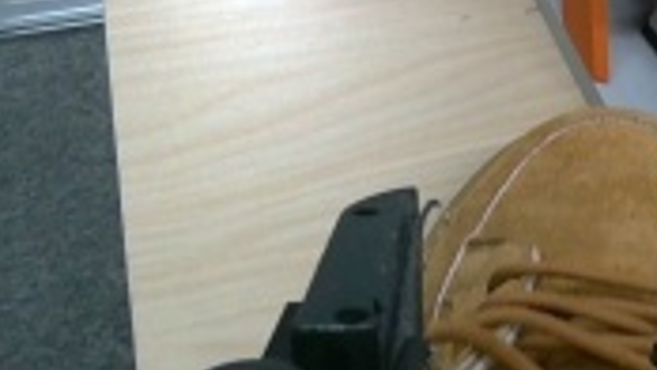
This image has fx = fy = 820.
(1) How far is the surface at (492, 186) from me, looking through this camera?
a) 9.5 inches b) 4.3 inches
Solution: a
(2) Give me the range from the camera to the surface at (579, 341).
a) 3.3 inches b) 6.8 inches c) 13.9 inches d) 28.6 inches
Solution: b
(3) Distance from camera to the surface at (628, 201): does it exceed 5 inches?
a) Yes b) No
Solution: a
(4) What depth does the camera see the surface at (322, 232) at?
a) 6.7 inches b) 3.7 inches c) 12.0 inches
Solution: c
